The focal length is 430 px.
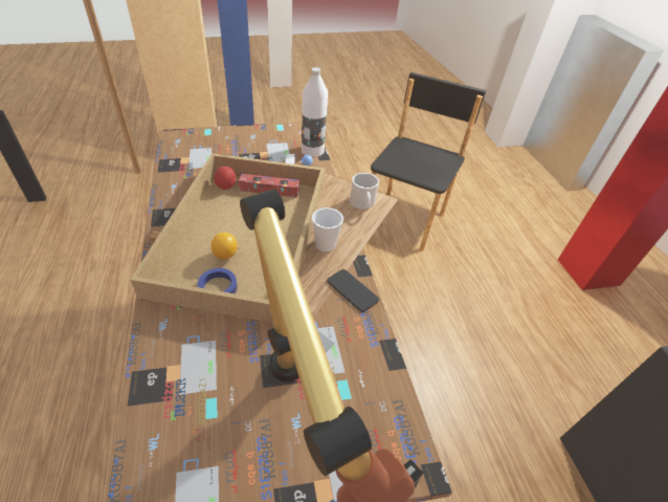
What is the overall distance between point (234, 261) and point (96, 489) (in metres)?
1.15

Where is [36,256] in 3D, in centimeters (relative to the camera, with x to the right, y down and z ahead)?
(-175.0, 2.9, 239.9)

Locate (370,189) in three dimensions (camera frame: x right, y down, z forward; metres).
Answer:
(0.109, -0.196, 1.383)

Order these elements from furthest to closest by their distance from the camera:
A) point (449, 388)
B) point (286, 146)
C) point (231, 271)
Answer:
point (449, 388) → point (286, 146) → point (231, 271)

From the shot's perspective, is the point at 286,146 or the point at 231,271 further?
the point at 286,146

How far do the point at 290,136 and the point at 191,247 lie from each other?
70.7cm

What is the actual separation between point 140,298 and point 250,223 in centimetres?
53.5

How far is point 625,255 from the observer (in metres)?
2.37

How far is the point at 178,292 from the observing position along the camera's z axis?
1061 millimetres

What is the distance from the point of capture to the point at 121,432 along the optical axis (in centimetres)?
86.1

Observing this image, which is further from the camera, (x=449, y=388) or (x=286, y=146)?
(x=449, y=388)

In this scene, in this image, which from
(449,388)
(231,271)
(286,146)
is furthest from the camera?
(449,388)

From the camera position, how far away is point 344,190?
1505 mm

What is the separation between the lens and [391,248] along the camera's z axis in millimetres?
2666

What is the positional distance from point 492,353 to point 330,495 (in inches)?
62.08

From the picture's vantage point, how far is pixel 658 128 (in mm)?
2018

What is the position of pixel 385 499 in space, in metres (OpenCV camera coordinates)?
(0.070, 0.348, 0.610)

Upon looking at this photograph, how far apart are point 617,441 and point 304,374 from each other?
1.56 meters

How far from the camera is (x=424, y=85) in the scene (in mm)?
2451

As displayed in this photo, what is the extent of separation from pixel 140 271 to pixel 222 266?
0.727 feet

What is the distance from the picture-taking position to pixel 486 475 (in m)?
1.77

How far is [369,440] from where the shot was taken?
52.1 cm
